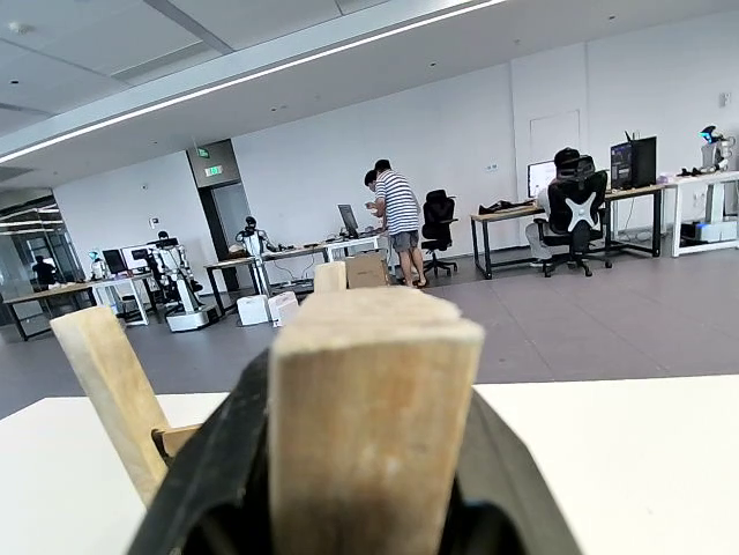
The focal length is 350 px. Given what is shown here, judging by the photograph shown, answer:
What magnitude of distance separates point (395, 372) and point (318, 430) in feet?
0.05

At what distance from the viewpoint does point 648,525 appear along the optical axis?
221mm

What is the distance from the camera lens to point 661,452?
10.43 inches

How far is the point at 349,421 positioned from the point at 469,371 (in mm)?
21

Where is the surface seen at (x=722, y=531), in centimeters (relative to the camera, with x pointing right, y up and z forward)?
(21.0, -13.4, 19.8)

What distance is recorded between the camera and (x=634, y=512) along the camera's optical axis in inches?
9.15

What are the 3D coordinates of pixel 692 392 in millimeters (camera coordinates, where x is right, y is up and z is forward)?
(295, -80, 315)

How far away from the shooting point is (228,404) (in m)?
0.07

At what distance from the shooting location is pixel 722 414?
280mm

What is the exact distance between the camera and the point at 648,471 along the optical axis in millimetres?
254

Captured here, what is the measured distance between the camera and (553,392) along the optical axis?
0.36 m

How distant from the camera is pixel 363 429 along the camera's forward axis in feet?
0.18

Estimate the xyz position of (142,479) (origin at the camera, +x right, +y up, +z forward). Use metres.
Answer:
(-0.130, -0.102, 0.204)

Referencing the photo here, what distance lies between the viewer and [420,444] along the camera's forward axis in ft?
0.19
